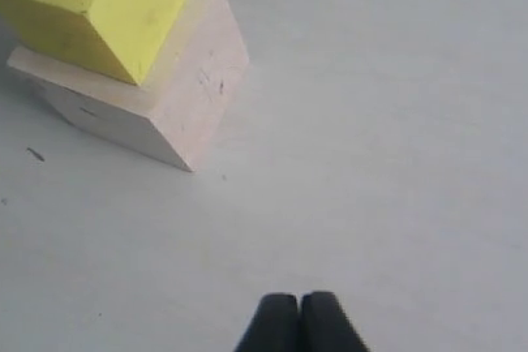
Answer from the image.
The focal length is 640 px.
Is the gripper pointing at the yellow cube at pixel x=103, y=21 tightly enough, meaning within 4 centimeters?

no

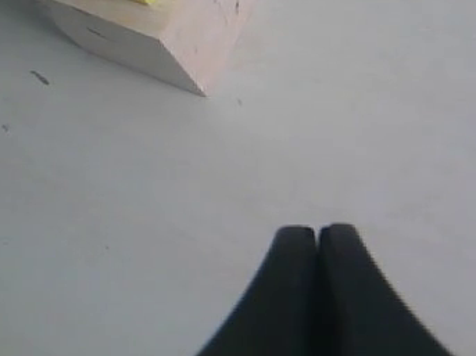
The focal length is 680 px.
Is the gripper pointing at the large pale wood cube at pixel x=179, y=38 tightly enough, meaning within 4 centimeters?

no

